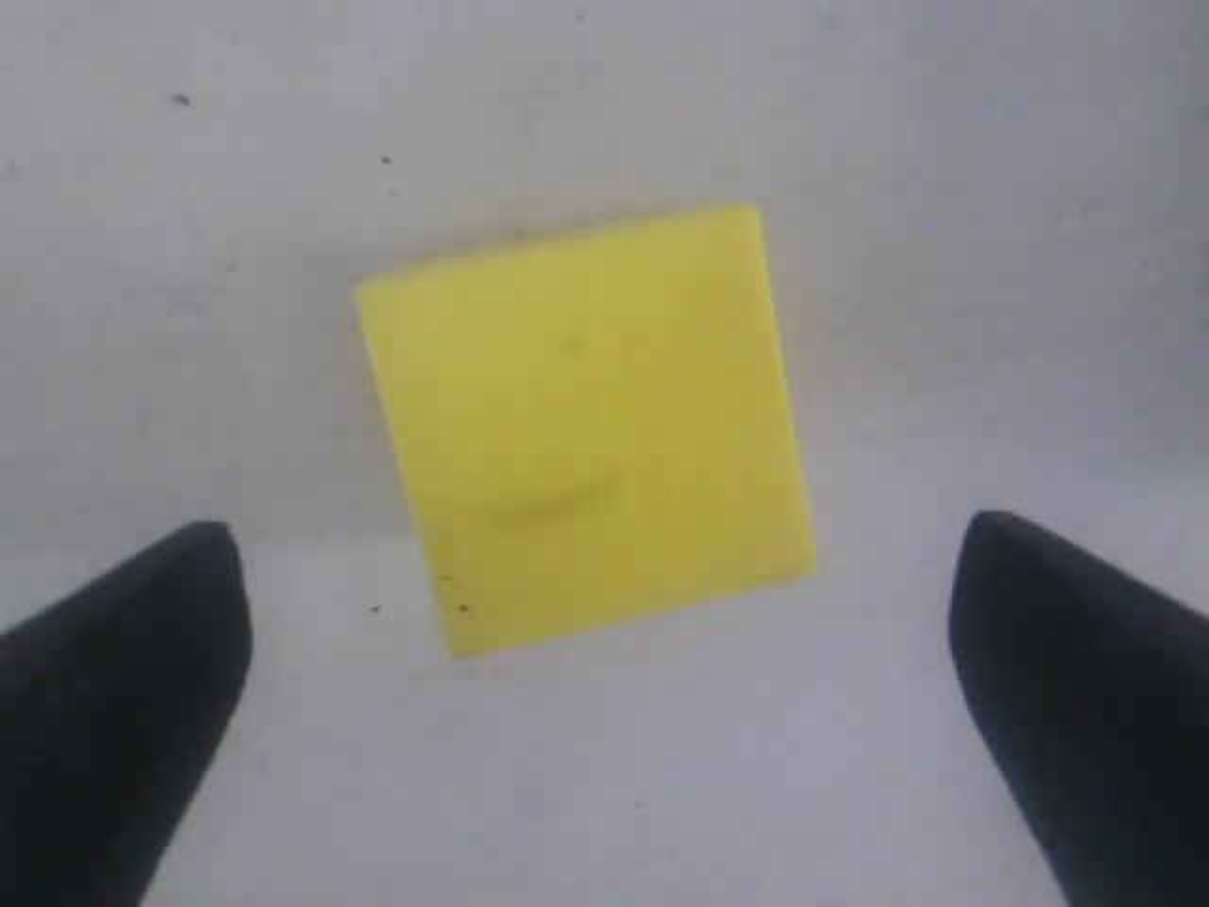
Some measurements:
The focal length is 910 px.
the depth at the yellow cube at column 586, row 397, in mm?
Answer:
132 millimeters or so.
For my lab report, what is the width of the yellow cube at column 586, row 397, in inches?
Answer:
2.3 inches wide.
